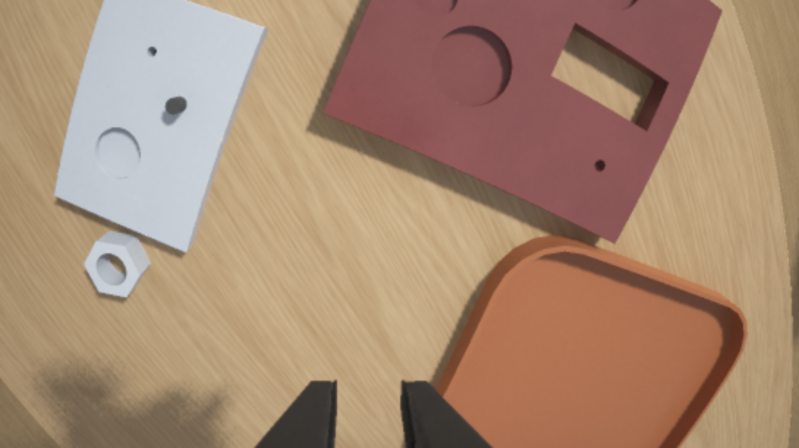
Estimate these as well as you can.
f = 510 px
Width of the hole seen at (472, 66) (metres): 0.05 metres
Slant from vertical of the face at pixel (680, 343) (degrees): 90 deg
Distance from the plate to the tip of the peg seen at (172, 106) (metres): 0.01 metres
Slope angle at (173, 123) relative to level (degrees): 0 deg
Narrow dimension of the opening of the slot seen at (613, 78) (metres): 0.04 metres
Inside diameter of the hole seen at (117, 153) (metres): 0.03 metres
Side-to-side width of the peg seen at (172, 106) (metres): 0.01 metres
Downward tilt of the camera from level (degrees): 71 deg
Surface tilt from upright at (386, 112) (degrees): 90 deg
